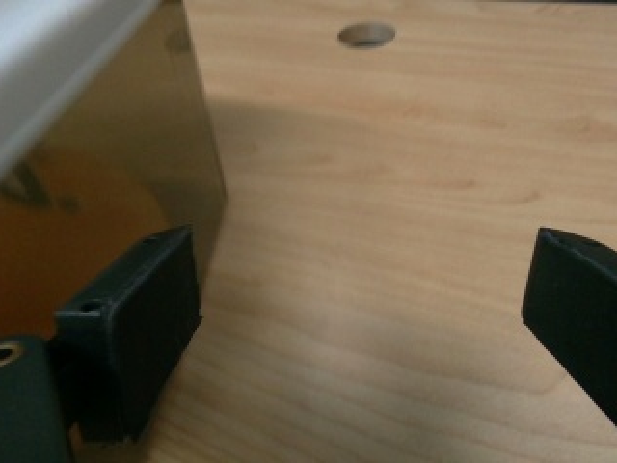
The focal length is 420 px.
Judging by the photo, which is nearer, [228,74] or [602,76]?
[602,76]

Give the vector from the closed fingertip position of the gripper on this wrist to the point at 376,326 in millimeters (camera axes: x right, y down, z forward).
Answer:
(18, 35, 67)

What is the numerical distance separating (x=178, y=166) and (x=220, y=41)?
0.24m

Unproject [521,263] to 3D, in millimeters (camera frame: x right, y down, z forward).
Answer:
(99, 15, 191)

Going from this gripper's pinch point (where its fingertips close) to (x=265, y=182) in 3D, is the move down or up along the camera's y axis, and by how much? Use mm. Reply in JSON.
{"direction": "up", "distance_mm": 35}

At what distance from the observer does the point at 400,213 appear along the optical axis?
8.68 inches

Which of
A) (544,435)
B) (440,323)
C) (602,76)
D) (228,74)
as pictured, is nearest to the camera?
(544,435)

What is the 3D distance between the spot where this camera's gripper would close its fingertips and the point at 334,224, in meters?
0.11

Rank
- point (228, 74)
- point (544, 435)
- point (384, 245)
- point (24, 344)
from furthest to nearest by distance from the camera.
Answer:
point (228, 74) > point (384, 245) > point (544, 435) > point (24, 344)

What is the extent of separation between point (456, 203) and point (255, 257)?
109 mm

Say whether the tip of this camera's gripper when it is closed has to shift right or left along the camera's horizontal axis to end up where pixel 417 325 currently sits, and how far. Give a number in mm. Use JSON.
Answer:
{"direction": "right", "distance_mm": 35}

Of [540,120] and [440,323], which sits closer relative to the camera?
[440,323]

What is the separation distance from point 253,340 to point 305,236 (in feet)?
0.20

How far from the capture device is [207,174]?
0.22 metres

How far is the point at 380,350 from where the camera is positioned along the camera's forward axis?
6.79 inches

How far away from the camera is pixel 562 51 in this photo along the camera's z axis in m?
0.31

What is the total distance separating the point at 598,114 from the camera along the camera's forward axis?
0.25 m

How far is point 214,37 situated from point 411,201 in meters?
0.27

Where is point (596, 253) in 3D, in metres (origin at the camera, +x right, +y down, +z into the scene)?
(0.055, 0.004, 0.078)

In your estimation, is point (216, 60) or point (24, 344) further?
point (216, 60)

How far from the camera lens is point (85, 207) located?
119mm

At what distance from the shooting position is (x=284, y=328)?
18.4 cm

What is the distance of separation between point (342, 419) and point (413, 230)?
0.10m

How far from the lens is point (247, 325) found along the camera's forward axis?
187 millimetres

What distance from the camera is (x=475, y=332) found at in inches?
6.79

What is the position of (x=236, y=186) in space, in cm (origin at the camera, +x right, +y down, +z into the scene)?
(-4.2, -2.7, 24.9)

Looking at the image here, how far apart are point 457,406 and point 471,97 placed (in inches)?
8.19
